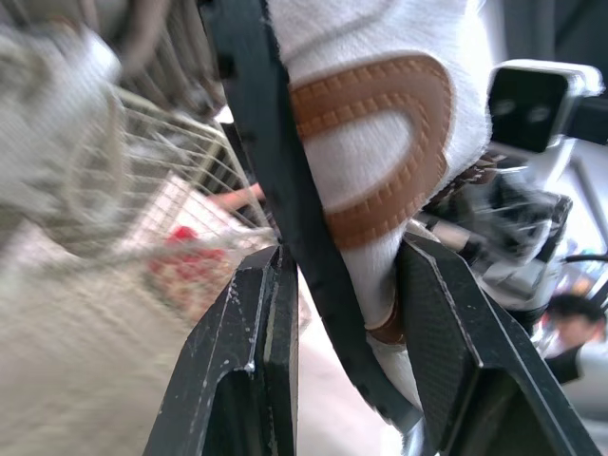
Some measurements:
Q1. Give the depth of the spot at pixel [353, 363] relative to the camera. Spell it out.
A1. Four inches.

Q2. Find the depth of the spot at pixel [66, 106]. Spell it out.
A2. Six inches.

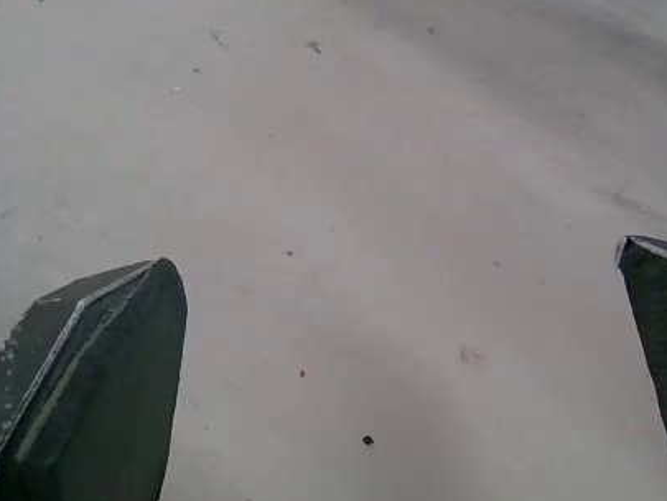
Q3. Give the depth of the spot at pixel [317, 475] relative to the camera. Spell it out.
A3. Five inches.

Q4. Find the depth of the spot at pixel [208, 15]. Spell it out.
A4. Nine inches.

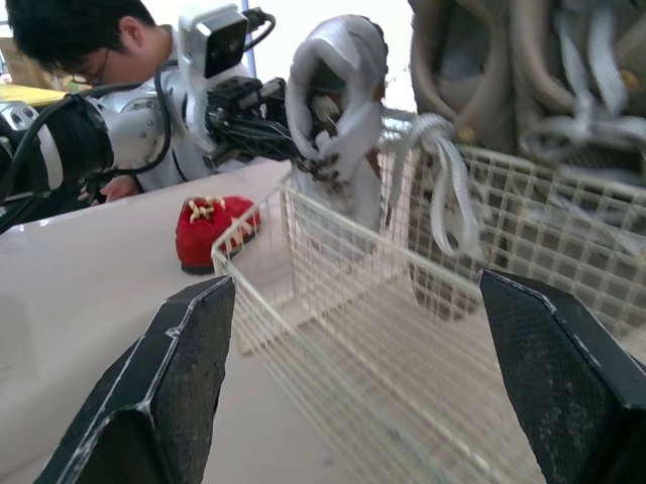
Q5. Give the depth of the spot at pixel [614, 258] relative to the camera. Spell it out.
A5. Eight inches.

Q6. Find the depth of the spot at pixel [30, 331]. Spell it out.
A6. Fifteen inches.

